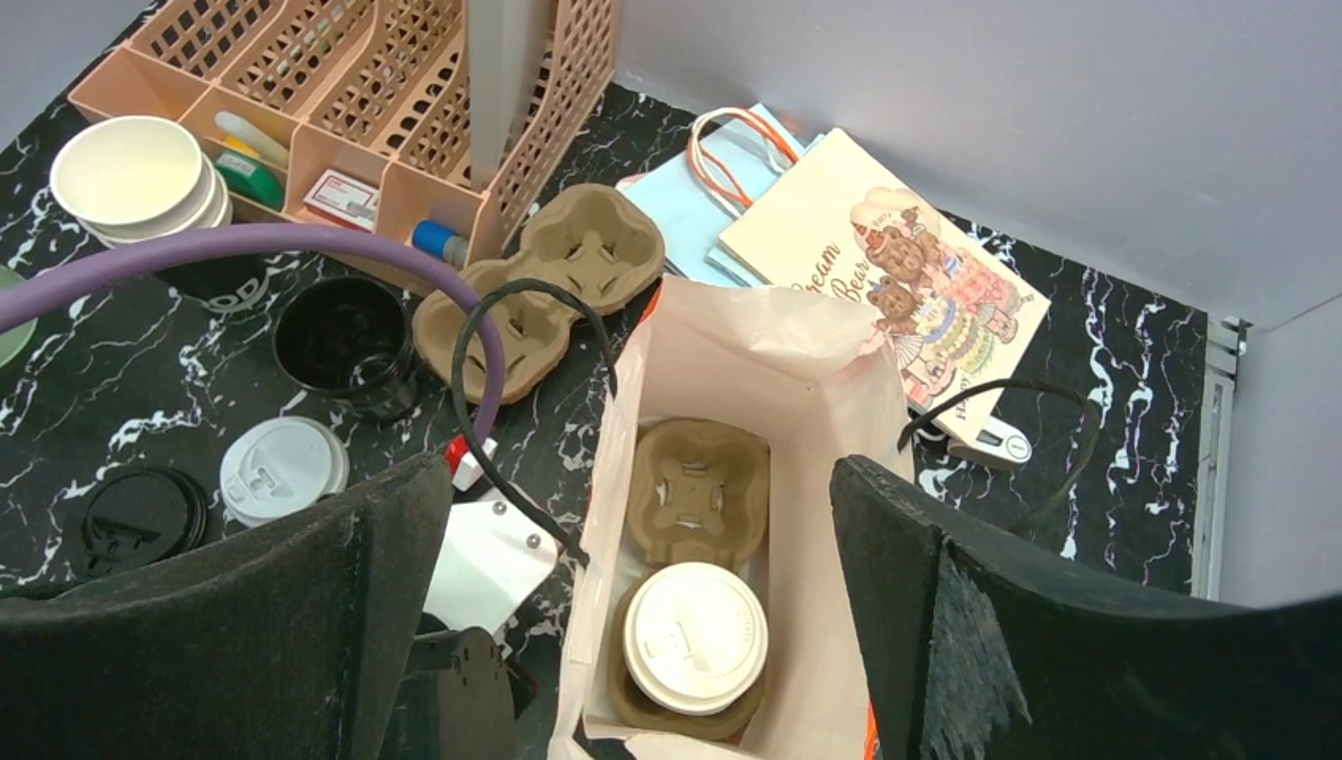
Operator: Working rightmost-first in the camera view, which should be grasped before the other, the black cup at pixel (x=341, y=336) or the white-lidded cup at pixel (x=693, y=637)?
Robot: the white-lidded cup
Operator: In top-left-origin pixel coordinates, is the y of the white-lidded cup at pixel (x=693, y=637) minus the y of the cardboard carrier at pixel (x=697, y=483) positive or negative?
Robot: positive
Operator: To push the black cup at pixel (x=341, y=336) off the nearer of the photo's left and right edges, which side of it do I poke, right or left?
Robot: right
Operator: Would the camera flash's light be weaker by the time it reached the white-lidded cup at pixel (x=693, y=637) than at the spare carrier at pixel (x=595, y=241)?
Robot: no
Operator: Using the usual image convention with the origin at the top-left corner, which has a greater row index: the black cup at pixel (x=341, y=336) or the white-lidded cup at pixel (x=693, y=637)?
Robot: the white-lidded cup
